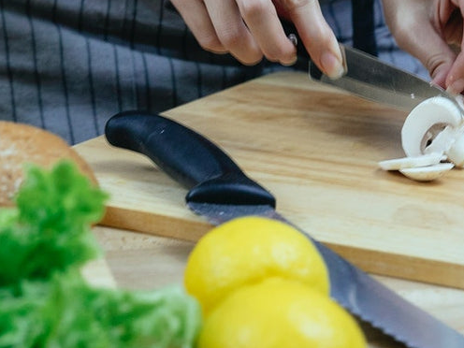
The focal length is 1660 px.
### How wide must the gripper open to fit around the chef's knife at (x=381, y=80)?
2.4 centimeters

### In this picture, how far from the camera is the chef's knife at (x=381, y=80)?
104.5 centimeters

